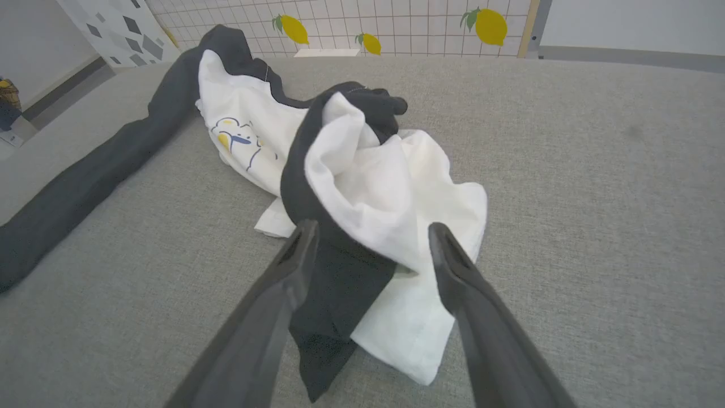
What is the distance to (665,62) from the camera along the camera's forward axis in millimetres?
743

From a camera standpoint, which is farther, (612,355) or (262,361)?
(612,355)

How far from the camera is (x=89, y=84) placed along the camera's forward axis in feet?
4.657

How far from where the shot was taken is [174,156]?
291mm

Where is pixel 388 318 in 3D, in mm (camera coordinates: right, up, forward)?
(14, -60, 145)

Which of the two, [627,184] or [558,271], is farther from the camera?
[627,184]

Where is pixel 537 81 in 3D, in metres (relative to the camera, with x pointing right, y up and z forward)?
(0.183, 0.126, 0.283)

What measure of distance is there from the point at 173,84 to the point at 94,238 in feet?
0.619

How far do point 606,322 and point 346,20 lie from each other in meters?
0.919

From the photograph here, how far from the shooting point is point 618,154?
0.207 meters

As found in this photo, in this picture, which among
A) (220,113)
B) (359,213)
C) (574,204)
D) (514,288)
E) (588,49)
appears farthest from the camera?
(588,49)

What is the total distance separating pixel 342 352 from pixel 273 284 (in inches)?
3.67

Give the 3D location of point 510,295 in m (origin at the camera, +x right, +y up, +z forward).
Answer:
(0.086, -0.053, 0.159)

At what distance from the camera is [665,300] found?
14.4cm

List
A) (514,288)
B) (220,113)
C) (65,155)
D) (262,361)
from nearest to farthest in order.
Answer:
(262,361)
(514,288)
(220,113)
(65,155)

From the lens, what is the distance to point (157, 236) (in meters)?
0.232

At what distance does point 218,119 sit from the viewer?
0.826 feet

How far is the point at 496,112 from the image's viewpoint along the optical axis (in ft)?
0.843

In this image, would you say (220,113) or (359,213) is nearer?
(359,213)

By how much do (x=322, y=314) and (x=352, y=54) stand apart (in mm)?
892

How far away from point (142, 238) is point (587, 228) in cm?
33.8

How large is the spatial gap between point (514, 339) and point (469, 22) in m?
0.857

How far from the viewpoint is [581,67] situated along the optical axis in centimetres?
29.3
